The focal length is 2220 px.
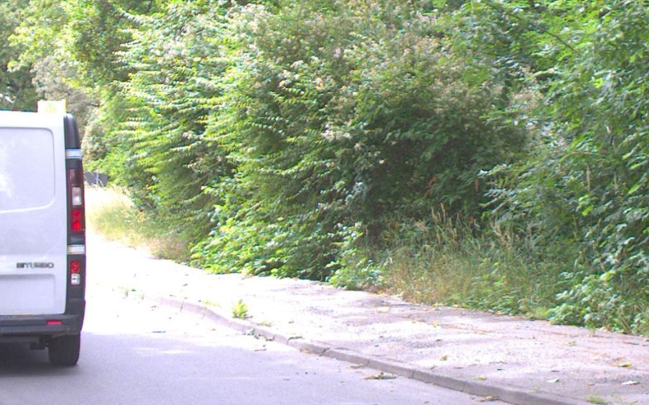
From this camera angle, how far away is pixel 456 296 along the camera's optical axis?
21803mm

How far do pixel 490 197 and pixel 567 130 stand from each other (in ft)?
10.1

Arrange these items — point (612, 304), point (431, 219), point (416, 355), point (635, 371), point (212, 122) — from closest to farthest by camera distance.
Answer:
point (635, 371) → point (416, 355) → point (612, 304) → point (431, 219) → point (212, 122)

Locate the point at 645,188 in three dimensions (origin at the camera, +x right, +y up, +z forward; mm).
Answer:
(2819, 127, 19573)

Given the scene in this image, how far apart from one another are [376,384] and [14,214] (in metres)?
2.80

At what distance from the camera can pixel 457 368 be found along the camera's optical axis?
15.9 metres

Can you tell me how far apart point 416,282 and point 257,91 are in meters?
5.21

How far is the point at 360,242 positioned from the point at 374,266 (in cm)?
97

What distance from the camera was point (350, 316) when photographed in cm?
2044

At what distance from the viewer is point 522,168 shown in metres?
24.2

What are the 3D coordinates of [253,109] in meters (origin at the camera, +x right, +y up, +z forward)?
(-0.87, 1.13, 27.33)

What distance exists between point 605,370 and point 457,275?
6969mm

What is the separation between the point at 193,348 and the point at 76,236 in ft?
9.90

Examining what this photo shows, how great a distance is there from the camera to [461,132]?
2417 centimetres

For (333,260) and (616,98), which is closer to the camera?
(616,98)

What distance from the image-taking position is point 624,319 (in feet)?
58.7

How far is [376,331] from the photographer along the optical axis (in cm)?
1904

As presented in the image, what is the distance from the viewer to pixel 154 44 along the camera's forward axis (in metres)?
33.6

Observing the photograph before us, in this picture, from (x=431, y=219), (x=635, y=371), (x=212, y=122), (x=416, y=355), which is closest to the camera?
(x=635, y=371)

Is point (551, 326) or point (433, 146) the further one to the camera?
point (433, 146)

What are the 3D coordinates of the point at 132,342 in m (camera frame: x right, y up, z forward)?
(-1.65, -1.20, 19.20)

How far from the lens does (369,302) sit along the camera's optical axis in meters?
21.7

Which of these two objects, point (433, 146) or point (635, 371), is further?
point (433, 146)
